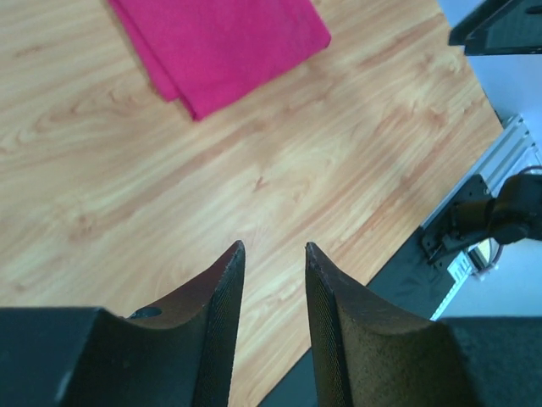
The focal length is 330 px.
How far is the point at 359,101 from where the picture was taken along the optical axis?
495mm

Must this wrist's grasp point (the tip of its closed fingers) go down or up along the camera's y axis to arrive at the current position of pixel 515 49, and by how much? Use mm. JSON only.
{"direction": "up", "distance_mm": 119}

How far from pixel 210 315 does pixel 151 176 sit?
0.310 m

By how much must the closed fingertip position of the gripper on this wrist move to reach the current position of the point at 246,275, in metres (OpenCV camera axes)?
(-0.034, 0.061, 0.241)

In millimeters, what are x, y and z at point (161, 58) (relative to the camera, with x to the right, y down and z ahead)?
(-122, -156, 348)

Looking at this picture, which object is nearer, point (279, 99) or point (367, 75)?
point (279, 99)

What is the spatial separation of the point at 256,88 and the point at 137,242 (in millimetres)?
236

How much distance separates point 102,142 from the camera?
0.338 meters

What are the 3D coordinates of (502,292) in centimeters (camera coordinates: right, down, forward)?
(40.4, 15.4, 58.4)

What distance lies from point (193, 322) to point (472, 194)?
0.622 metres

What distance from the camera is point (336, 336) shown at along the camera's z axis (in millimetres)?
73

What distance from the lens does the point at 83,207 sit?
0.324m

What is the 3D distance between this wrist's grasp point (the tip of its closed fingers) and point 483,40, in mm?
191

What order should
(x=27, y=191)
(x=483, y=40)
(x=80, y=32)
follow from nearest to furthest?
1. (x=483, y=40)
2. (x=27, y=191)
3. (x=80, y=32)

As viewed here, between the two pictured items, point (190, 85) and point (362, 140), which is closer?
point (190, 85)

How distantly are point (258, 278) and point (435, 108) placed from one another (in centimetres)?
43.0

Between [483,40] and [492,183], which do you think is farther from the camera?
[492,183]

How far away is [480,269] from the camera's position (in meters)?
0.562

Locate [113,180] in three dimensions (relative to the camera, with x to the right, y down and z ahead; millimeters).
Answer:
(-169, -27, 339)

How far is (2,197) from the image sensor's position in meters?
0.297

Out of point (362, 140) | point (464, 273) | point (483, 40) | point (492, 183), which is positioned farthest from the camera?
point (492, 183)

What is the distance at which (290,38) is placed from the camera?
0.417 m

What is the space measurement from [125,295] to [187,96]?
217 mm

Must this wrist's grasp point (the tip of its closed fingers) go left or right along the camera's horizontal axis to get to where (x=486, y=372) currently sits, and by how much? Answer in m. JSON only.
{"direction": "right", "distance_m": 0.020}

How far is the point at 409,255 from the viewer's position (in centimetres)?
50.1

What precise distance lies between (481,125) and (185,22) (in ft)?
1.828

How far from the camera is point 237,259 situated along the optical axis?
0.121 metres
